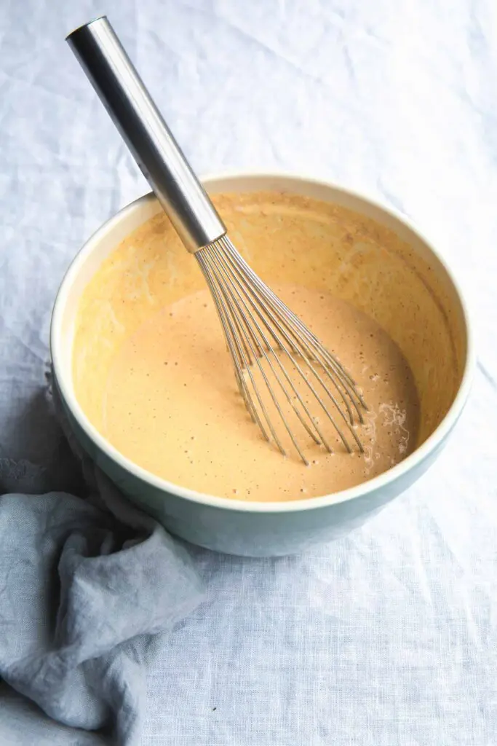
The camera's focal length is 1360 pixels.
In this image, which is closer: the spot at pixel (415, 95) or the whisk?
Answer: The whisk
Which object lies further away from the lens, the spot at pixel (419, 110) or the white bowl rim?
Answer: The spot at pixel (419, 110)
what depth is the spot at pixel (100, 310) at
Answer: 28.8 inches
Is the separation between the spot at pixel (175, 301) and the camera under 40 inches? (Y/N)
Answer: Y
